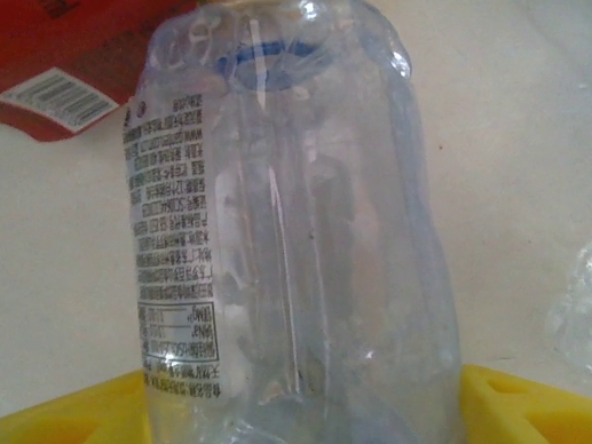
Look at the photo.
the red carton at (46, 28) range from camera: 6.9cm
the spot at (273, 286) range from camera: 6.8cm
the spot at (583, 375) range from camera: 10.5cm
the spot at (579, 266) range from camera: 10.5cm
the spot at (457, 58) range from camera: 10.9cm
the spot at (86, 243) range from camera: 11.4cm
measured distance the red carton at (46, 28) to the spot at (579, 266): 11.9cm
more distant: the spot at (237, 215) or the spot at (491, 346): the spot at (491, 346)
